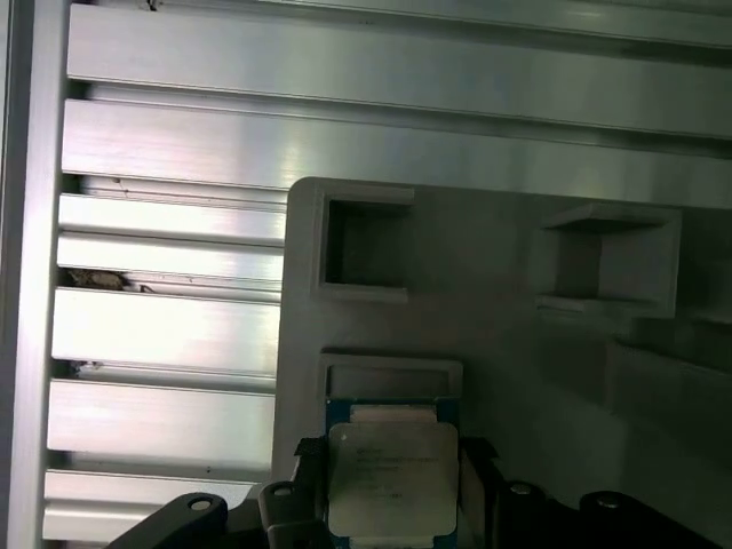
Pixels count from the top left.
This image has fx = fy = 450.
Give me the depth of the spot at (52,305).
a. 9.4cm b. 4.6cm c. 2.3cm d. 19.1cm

d

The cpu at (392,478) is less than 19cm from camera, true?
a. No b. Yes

b

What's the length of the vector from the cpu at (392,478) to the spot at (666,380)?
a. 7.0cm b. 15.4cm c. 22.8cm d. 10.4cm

d

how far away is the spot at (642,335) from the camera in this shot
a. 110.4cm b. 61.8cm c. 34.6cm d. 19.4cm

d

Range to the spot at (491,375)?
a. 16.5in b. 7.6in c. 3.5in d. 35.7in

b

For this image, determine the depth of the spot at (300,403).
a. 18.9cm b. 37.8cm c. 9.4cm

a

